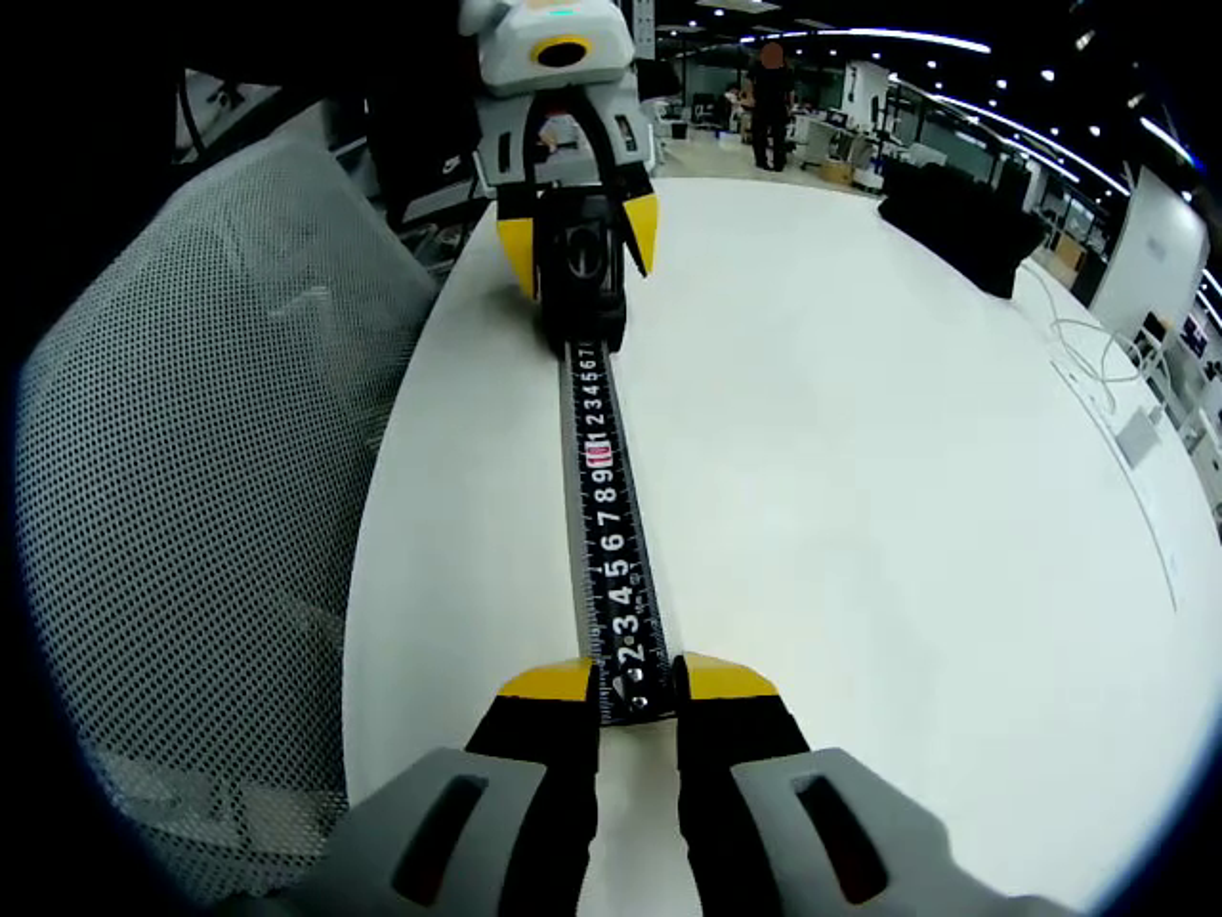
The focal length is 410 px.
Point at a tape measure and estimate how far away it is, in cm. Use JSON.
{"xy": [613, 581], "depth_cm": 13.1}
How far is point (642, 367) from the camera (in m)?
0.21
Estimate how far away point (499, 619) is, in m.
0.14
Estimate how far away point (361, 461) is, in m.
0.20
